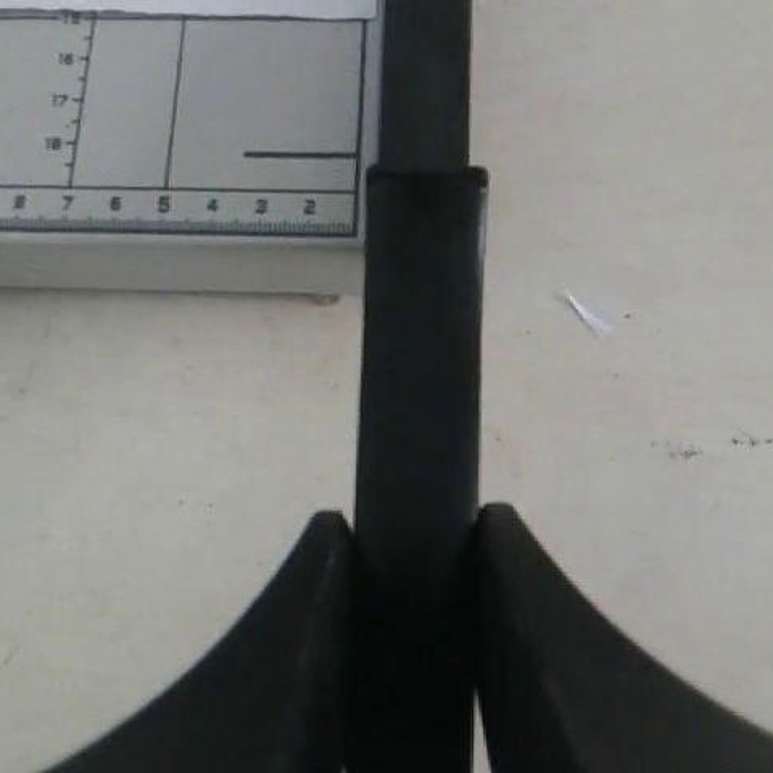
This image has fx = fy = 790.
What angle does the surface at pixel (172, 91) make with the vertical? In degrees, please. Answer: 89
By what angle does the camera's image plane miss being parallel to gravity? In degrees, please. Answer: 78
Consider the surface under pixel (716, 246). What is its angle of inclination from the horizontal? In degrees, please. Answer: 0
